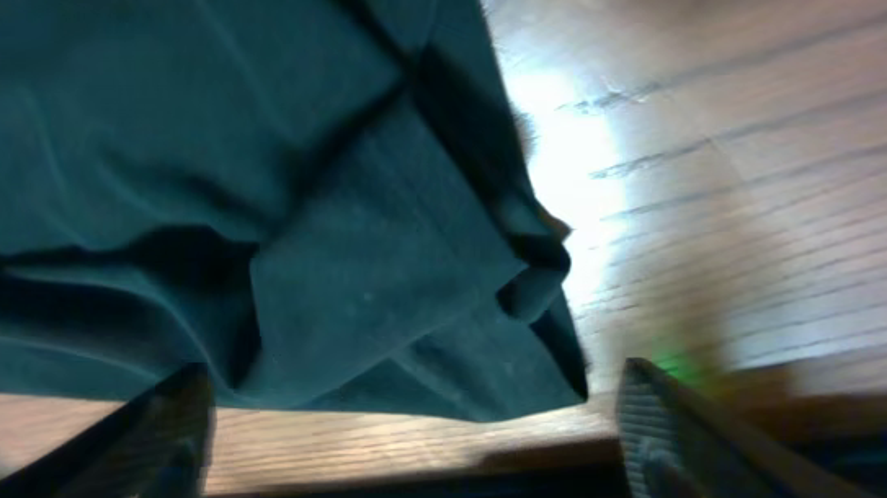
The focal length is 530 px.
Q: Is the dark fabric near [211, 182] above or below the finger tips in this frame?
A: Above
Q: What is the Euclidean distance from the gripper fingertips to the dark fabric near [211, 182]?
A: Around 131 mm
